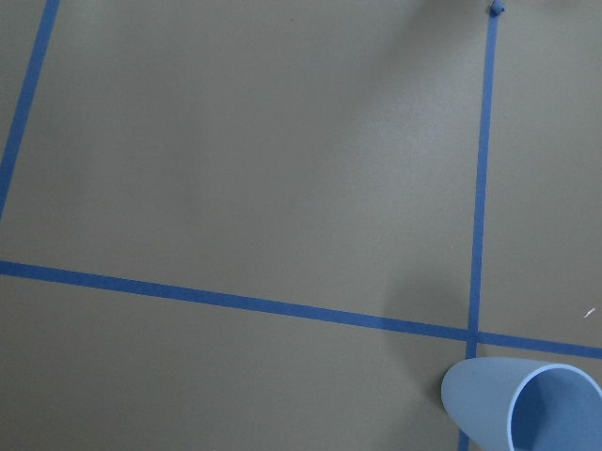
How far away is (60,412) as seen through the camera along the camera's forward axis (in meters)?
0.321

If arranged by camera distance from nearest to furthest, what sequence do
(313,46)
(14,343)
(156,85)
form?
(14,343)
(156,85)
(313,46)

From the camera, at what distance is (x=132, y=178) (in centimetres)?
35.3

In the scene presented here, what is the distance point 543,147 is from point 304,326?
29.3 centimetres

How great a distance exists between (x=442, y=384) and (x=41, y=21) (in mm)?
452

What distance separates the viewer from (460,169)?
1.343 ft

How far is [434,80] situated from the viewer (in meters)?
0.417

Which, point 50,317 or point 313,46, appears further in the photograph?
point 313,46

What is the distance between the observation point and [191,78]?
1.226ft

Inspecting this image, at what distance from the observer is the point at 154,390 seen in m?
0.335

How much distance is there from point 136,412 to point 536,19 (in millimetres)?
525

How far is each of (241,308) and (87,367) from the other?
121 mm

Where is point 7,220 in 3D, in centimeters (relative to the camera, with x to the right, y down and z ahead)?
(-22.3, -0.6, 33.2)

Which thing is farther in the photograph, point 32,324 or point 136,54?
point 136,54

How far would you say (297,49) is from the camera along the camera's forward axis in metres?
0.395

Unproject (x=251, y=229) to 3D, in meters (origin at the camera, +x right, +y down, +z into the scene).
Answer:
(-0.042, 0.001, 0.365)

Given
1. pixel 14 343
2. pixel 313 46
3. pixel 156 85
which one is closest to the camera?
pixel 14 343

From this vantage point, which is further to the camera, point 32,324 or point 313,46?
point 313,46

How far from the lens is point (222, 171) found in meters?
0.367

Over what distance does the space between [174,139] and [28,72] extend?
125 mm

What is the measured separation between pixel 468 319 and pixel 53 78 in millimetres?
406

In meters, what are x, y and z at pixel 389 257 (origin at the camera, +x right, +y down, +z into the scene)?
(0.078, 0.026, 0.384)

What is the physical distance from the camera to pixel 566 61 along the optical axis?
0.449 metres
